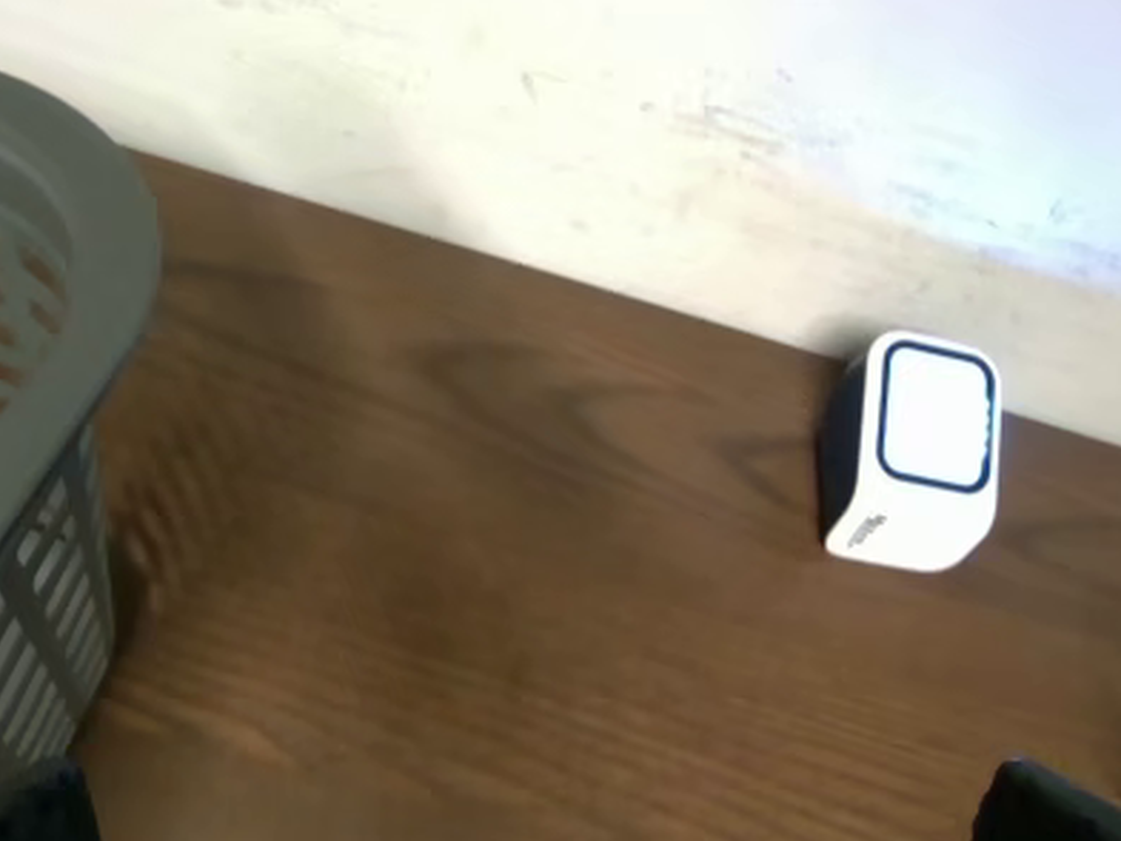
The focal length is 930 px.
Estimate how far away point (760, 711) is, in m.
0.509
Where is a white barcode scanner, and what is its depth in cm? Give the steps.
Pixel: (917, 397)
Edges: (904, 565), (913, 334)
Size in pixels = √((913 − 904)² + (565 − 334)²) = 231 px
Real size ≈ 13.8 cm
Distance from the camera = focal length × real size / size in pixels = 930 × 13.8 / 231 = 55.6 cm
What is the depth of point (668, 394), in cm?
60.3
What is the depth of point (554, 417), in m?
0.576
